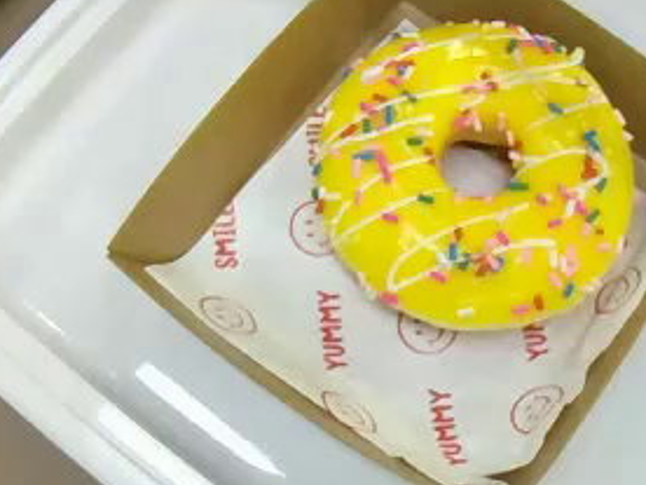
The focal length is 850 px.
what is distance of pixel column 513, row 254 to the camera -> about 0.221 metres
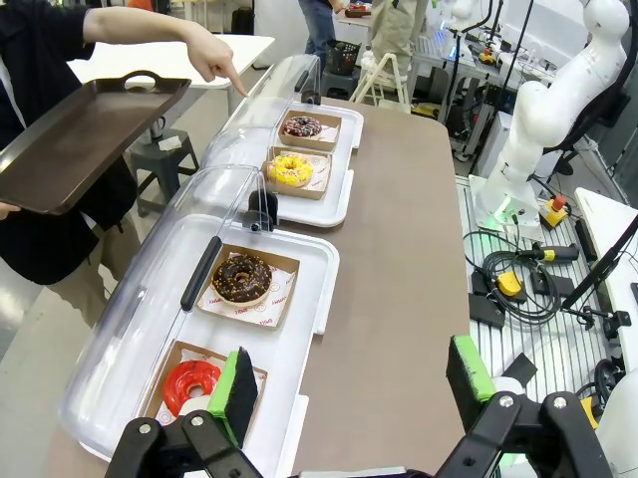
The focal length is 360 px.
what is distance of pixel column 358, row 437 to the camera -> about 0.447 metres
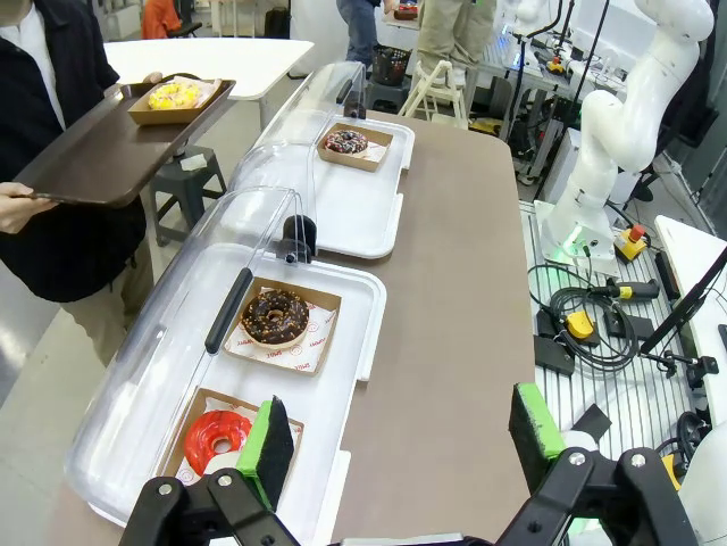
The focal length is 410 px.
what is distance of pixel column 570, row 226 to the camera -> about 0.914 metres
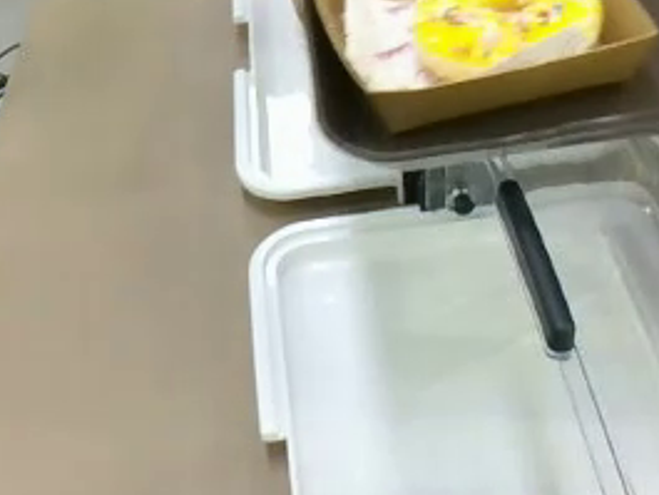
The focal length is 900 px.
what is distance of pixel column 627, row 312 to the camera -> about 0.588 metres
